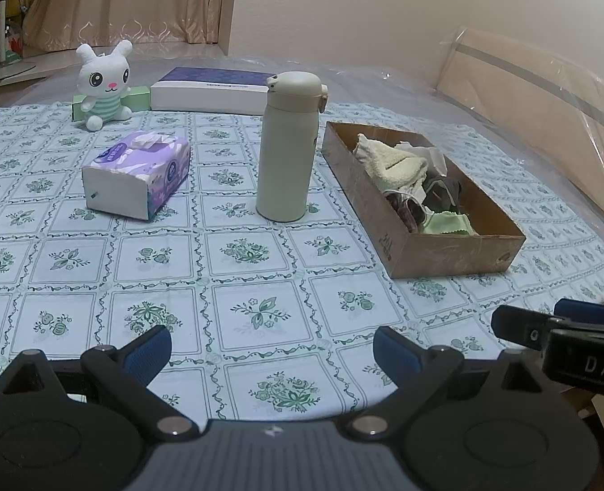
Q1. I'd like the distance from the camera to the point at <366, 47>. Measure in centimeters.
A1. 150.8cm

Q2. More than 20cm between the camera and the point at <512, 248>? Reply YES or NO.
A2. YES

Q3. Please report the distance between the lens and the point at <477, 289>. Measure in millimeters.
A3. 388mm

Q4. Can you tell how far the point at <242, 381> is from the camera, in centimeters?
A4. 25.1cm

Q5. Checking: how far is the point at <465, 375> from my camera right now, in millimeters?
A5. 81mm

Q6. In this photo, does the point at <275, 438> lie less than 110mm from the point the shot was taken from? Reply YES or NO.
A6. YES

